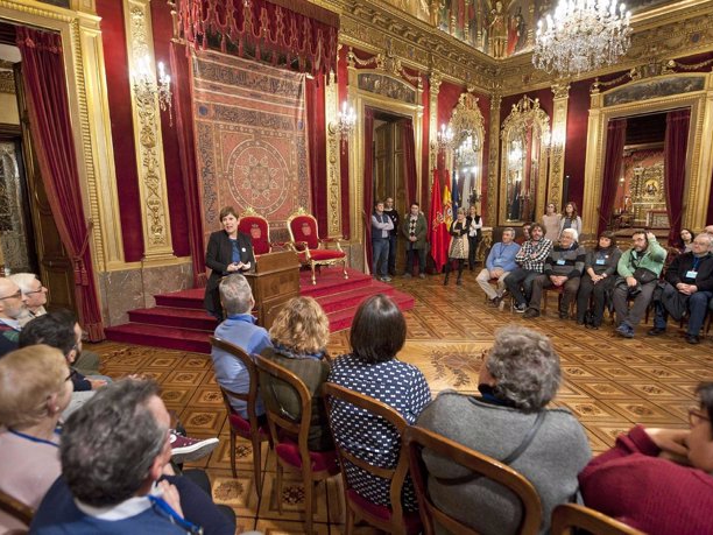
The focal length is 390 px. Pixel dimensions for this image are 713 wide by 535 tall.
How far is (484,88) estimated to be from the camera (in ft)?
30.0

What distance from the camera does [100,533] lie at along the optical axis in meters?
0.74

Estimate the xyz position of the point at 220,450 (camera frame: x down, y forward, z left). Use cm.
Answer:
(113, 235, 84)

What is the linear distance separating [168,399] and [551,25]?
6970 millimetres

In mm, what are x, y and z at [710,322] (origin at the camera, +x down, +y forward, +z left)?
(593, 4285, -3827)

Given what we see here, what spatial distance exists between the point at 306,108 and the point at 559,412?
5.96 metres

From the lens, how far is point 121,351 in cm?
395

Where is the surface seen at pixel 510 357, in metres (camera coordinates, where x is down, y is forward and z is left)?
(0.26, 1.11, -0.44)

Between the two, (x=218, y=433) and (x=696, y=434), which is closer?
(x=696, y=434)

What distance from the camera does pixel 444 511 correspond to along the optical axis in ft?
3.69

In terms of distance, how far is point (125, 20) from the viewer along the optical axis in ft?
13.9

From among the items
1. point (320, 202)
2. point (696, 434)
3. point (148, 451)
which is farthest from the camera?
point (320, 202)

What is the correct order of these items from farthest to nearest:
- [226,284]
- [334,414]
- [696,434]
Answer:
[226,284], [334,414], [696,434]

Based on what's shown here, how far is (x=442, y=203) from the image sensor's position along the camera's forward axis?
8281mm

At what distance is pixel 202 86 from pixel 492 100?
7177mm

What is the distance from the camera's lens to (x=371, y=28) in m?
6.66

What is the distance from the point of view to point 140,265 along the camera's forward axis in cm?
457

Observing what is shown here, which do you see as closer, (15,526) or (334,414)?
(15,526)

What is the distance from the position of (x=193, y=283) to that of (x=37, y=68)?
275cm

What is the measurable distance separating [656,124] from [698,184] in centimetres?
256

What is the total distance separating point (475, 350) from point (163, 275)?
12.4 ft

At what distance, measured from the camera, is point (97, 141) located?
416 cm
